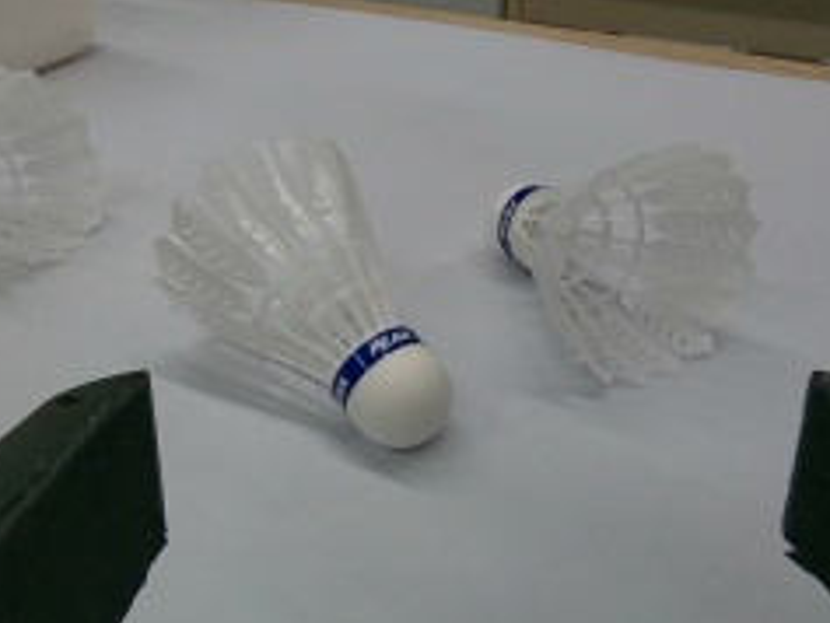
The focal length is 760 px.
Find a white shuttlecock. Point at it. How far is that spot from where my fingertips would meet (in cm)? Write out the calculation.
Where the fingertips would meet: at (465, 404), depth ≈ 11.2 cm
White shuttlecock: at (267, 271), depth ≈ 18.6 cm
Forward = object depth - fingertip depth = 18.6 - 11.2 = 7.4 cm
Right of the fingertips ≈ -4.2 cm
Down from the fingertips ≈ -2.8 cm
Total distance = sqrt(forward^2 + right^2 + down^2) = sqrt(7.4^2 + (-4.2)^2 + (-2.8)^2) = 9.0 cm
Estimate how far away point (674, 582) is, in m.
0.155
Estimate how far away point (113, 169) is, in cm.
31.8
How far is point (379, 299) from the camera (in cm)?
18.7
